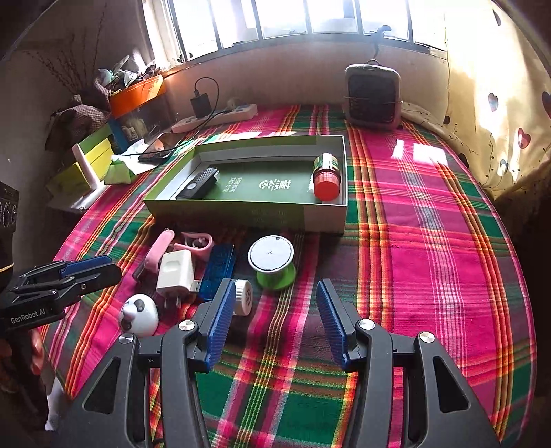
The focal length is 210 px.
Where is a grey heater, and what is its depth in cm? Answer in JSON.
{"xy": [374, 93], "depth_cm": 30.6}
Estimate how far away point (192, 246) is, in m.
0.20
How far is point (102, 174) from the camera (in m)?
0.48
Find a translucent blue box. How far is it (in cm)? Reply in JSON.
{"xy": [217, 267], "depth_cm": 17.6}
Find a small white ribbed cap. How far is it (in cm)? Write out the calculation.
Pixel: (243, 296)
Edges: (242, 316), (244, 279)
Size in pixels = √((244 − 242)² + (316 − 279)²) = 37 px
Physical size ≈ 2.7 cm
Depth = focal length × physical size / size in pixels = 210 × 2.7 / 37 = 15.3 cm
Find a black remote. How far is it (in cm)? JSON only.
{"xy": [200, 183], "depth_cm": 25.6}
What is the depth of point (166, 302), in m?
0.17
